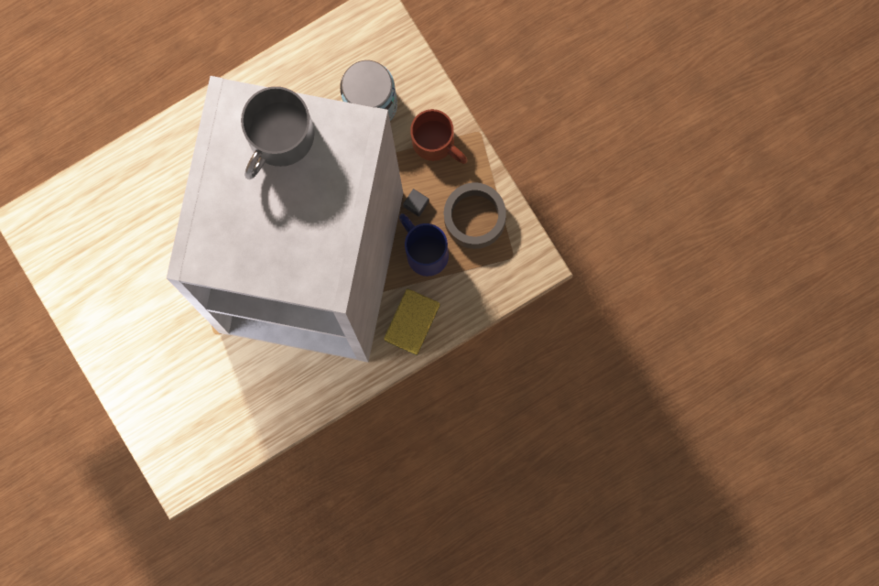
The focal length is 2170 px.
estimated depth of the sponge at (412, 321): 11.4 feet
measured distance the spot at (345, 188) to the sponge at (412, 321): 1.9 feet
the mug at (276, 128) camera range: 9.6 feet
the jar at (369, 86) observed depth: 11.2 feet
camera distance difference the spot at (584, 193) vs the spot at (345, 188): 4.1 feet
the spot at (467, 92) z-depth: 13.8 feet
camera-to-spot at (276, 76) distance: 11.7 feet
